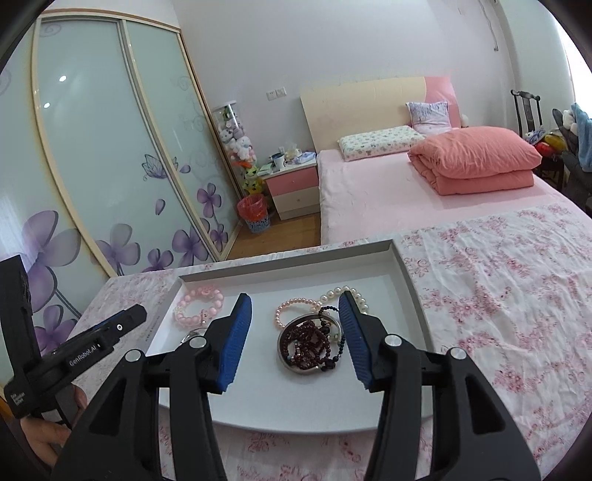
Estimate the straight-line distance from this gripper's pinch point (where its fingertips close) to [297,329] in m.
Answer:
0.11

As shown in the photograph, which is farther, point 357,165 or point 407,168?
point 357,165

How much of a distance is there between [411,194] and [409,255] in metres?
0.86

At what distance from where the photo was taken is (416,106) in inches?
59.85

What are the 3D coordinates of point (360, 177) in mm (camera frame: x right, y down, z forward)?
(384, -372, 1291)

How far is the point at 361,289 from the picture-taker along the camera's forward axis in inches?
10.11

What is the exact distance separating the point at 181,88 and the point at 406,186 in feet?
6.30

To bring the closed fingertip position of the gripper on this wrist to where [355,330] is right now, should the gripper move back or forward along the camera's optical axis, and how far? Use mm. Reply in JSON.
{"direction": "back", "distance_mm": 40}

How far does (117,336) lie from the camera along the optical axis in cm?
13.4

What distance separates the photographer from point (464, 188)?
823 mm

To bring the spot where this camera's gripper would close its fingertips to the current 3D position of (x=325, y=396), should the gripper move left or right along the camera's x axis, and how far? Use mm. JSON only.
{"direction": "right", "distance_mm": 25}

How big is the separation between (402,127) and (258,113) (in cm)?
130.5

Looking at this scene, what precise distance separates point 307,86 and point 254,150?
2.639ft

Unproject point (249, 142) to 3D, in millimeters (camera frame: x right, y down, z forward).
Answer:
(-420, -894, 1933)

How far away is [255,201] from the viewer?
2.07 meters

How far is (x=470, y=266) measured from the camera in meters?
0.22

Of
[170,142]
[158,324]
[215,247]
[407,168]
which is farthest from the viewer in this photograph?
[215,247]

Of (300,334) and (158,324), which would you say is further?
(158,324)

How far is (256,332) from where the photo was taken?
9.79 inches

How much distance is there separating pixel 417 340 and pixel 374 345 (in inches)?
5.48

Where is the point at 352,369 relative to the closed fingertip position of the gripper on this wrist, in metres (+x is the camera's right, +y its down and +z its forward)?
(0.051, 0.082, 0.051)

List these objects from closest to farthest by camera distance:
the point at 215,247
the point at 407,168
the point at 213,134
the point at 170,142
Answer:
the point at 407,168 < the point at 170,142 < the point at 215,247 < the point at 213,134

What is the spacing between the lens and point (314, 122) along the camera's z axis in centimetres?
181.9

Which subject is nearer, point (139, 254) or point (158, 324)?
point (158, 324)

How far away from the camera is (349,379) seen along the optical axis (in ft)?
0.57

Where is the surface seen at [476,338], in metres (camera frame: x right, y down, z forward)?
(0.174, 0.095, 0.153)

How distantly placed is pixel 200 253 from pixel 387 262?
1.55 metres
